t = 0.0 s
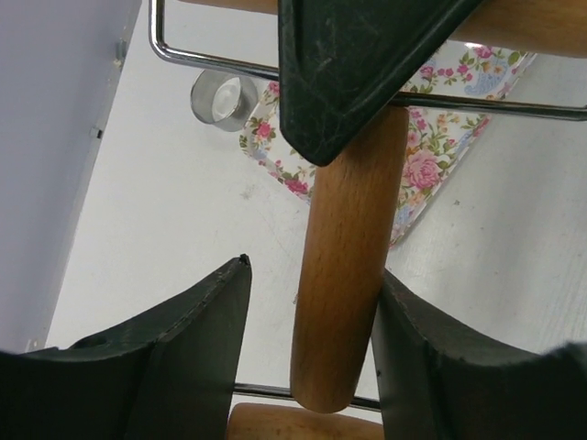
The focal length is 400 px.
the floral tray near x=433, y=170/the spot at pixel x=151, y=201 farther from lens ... spot at pixel x=151, y=201
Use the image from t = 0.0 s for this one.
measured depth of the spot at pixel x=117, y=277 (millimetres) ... 533
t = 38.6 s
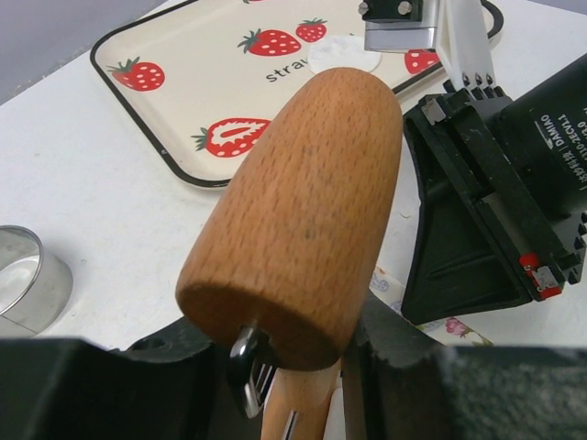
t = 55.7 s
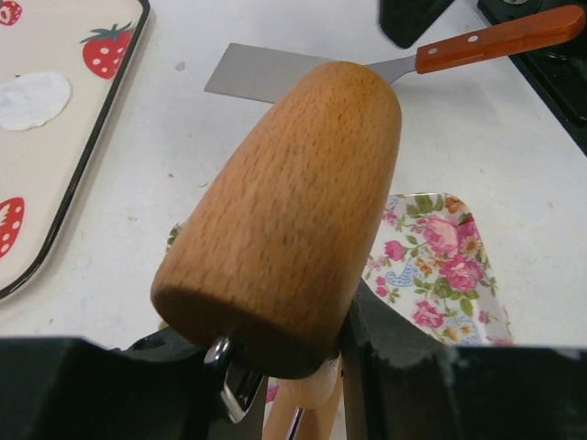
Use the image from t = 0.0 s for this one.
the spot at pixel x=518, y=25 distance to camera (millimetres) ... 87
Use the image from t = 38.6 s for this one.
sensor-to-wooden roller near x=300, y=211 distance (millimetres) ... 69
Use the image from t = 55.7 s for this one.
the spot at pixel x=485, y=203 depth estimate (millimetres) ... 297
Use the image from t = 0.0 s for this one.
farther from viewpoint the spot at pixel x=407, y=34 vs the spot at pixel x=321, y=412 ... spot at pixel x=321, y=412
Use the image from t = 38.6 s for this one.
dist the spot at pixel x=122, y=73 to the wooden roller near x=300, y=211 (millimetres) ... 399
